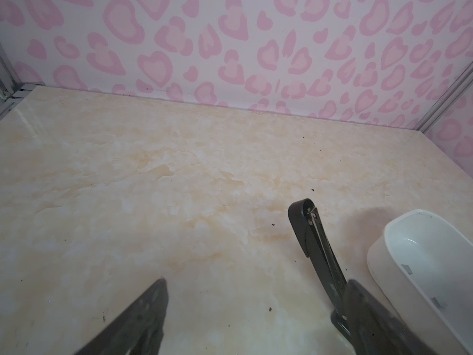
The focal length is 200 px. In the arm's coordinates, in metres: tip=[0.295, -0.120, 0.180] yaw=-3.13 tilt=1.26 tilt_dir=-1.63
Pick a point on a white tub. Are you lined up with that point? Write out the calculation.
White tub: at (422, 247)
Spot straight below the gripper: (215, 346)
Offset right in the picture ≈ 0.357 m
Offset up in the picture ≈ 0.137 m
Picture right, in the arm's axes = (cos(yaw), sin(yaw)) = (cos(-3.13), sin(-3.13)) = (-1.000, -0.012)
Picture up, in the arm's axes = (-sin(yaw), cos(yaw)) = (0.012, -1.000)
Move = offset right × picture right + offset up × picture up = 0.357 × (-1.000, -0.012) + 0.137 × (0.012, -1.000) = (-0.355, -0.141) m
Goal = tip + move = (0.295, -0.120) + (-0.355, -0.141) = (-0.060, -0.261) m
Distance to move = √((-0.355)² + (-0.141)²) = 0.382 m
Lined up (within 0.02 m)? 0.382 ≥ 0.02, so no
